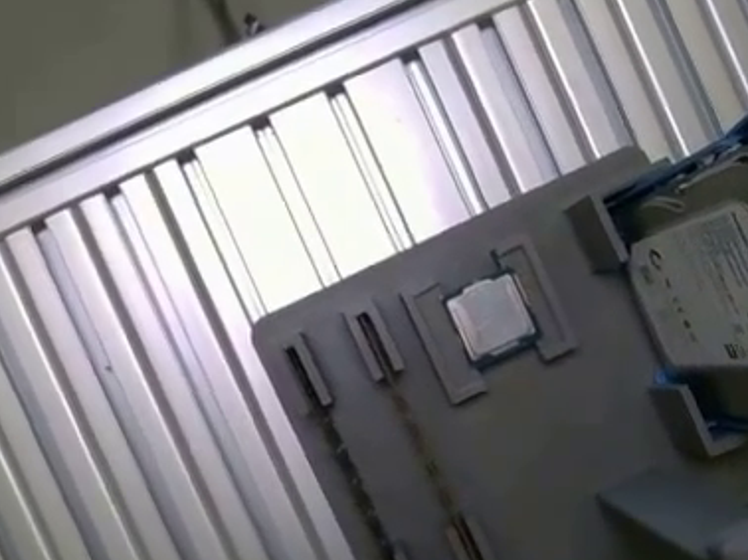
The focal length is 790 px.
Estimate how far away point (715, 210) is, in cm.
26.6
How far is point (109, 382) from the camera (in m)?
0.380
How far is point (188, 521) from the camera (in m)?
0.379
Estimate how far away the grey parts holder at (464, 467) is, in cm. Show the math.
Physical size ≈ 16.7 cm
Opposite edges: (335, 512), (656, 367)
Size in pixels = √((656 - 335)² + (512 - 367)²) = 352 px
Depth = focal length · physical size / size in pixels = 790 · 16.7 / 352 = 37.5 cm
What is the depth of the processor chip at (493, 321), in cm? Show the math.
Physical size ≈ 3.6 cm
Opposite edges: (476, 281), (508, 354)
Size in pixels = √((508 - 476)² + (354 - 281)²) = 80 px
Depth = focal length · physical size / size in pixels = 790 · 3.6 / 80 = 35.5 cm
